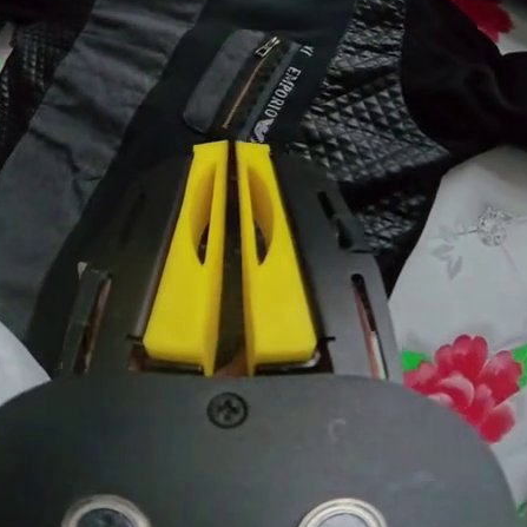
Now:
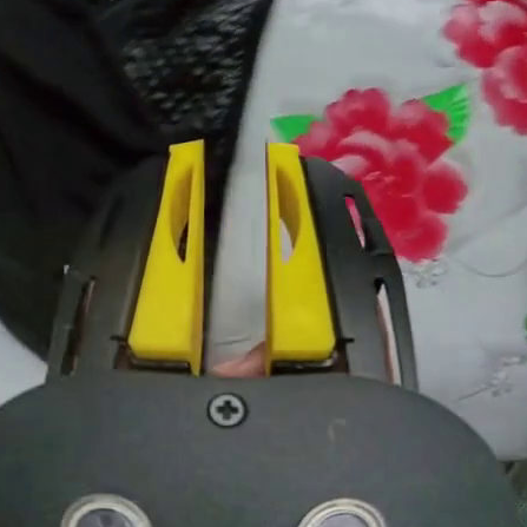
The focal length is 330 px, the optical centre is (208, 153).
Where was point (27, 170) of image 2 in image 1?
hidden
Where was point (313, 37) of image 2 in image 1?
[445, 273]
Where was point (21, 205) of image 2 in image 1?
hidden
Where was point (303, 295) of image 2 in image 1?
moved
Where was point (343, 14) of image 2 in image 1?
[477, 253]
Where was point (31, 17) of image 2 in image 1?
[135, 127]
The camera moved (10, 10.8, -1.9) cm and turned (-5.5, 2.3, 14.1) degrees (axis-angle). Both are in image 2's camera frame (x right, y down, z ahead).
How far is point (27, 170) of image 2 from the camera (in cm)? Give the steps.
Match in image 1: hidden, so can't triangulate
Depth by eye ~ 24.9 cm
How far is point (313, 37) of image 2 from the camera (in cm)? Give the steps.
Match in image 1: (445, 273)
Lens distortion: too large to triangulate
Depth by eye ~ 22.4 cm
